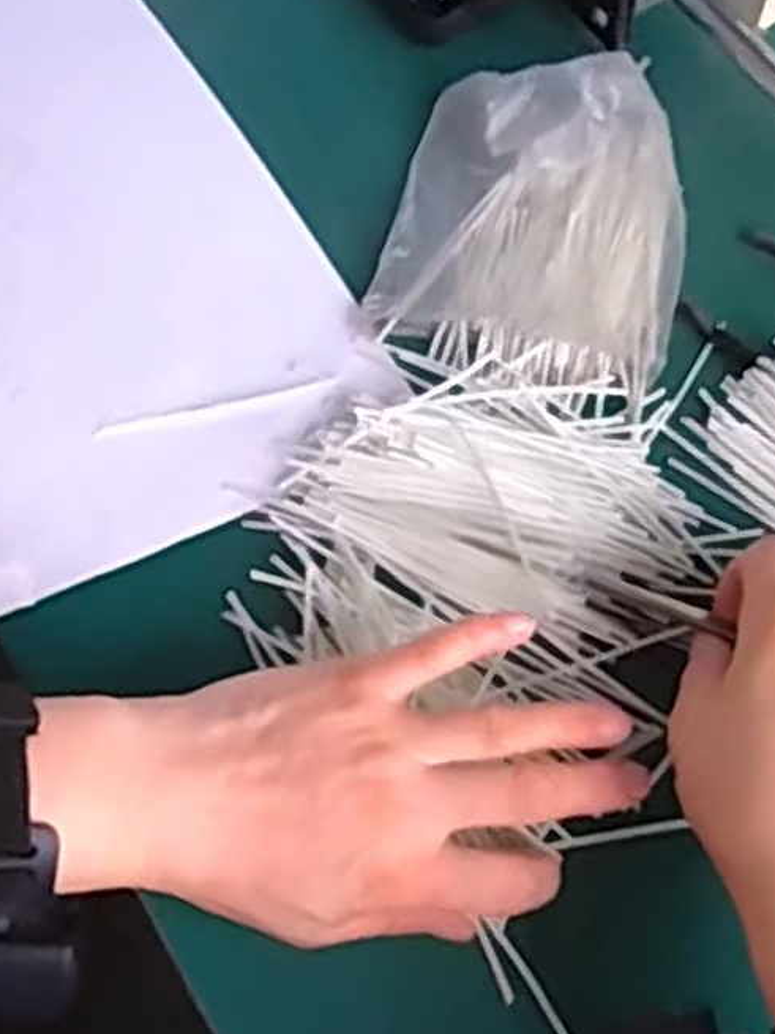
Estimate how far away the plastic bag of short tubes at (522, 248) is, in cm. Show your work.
Edge pixels: (628, 55), (628, 399)
Physical span ≈ 13.6 cm
Span in pixels = 399 − 55 = 344 px
Focal length ≈ 1210 px
Depth = focal length × physical span ÷ span in pixels = 1210 × 13.6 ÷ 344 = 47.8 cm
